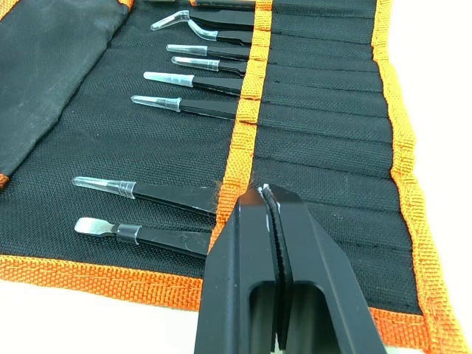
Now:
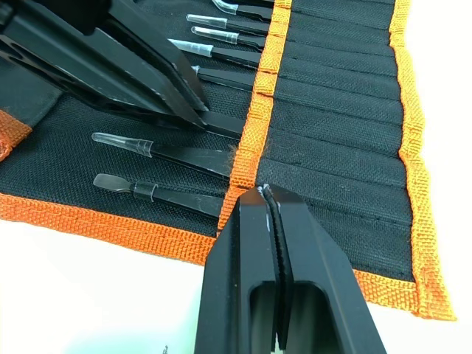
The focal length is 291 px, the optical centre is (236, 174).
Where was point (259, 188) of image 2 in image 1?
on the gripper
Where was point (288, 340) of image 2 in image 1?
on the gripper
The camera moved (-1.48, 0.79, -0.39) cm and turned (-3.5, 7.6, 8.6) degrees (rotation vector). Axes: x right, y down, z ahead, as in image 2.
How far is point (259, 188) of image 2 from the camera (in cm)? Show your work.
Match in image 1: it moves with the camera, so can't triangulate
Depth: about 9.2 cm
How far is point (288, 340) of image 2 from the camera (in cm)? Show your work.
Match in image 1: it moves with the camera, so can't triangulate
Depth: about 6.3 cm
